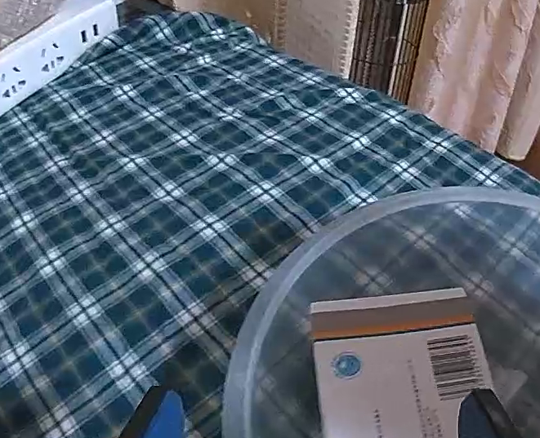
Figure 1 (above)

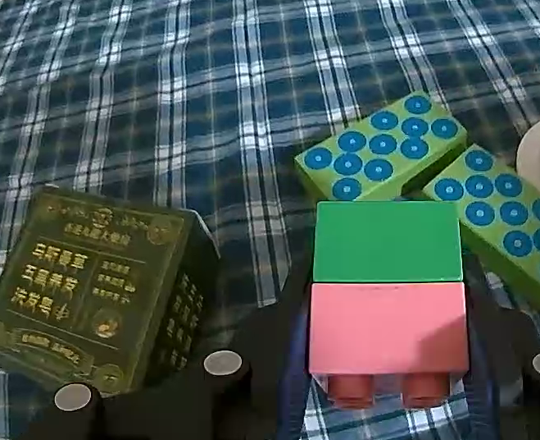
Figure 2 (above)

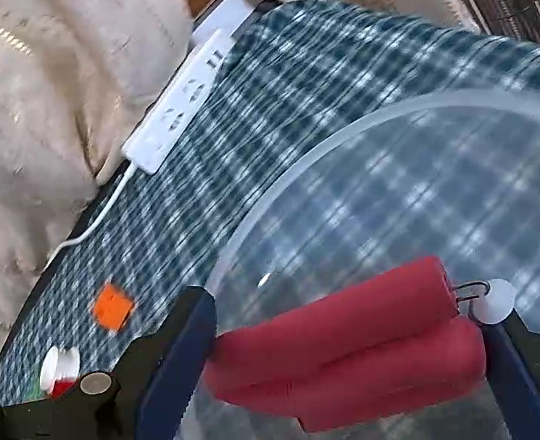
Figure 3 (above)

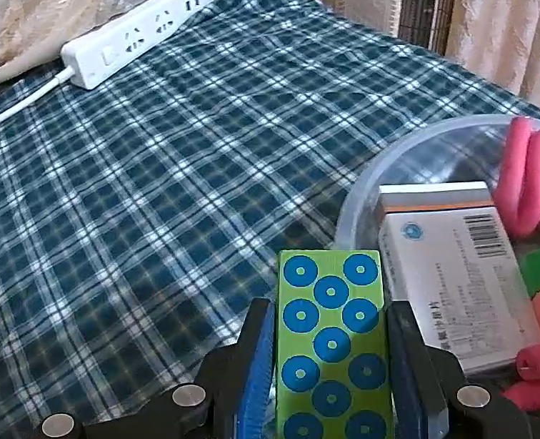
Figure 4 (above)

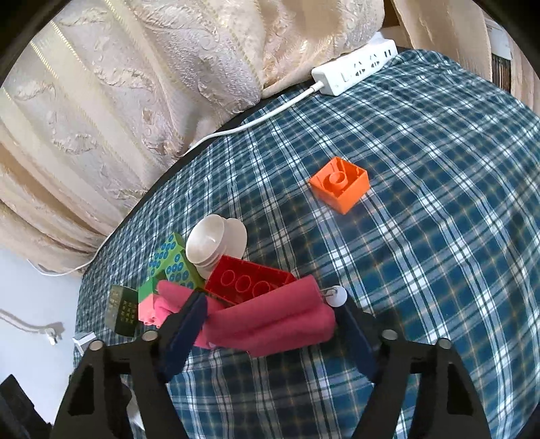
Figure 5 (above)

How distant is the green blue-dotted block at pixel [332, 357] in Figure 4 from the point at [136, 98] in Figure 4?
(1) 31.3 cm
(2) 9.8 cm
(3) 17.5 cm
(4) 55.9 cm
1
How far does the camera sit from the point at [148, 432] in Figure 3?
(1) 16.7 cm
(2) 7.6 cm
2
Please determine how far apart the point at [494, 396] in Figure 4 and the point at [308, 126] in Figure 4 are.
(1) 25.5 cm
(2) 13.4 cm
1
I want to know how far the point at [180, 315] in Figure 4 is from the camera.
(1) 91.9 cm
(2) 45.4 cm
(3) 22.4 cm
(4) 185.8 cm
3
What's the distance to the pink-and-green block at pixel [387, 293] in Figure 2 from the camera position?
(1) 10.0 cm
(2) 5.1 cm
1
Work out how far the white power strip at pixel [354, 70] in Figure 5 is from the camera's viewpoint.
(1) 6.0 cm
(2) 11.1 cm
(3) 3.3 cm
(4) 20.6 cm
4
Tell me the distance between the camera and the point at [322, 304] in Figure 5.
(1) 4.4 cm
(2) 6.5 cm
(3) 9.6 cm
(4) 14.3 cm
3
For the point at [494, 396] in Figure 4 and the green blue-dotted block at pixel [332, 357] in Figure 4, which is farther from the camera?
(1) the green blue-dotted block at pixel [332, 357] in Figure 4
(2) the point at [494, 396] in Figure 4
1
